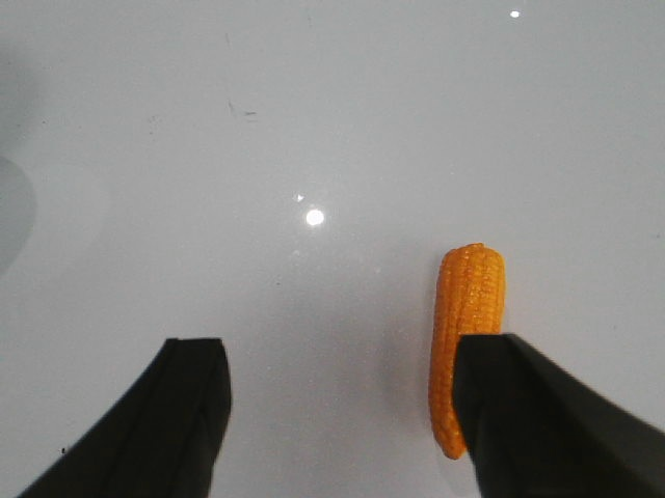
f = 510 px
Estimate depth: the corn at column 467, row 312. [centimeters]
32.3 centimeters

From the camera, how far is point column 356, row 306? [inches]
14.9 inches

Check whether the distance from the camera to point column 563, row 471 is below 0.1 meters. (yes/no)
Yes

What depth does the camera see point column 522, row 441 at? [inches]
3.3 inches

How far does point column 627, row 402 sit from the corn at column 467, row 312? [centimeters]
12.0 centimeters

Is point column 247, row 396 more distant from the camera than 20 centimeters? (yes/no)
Yes

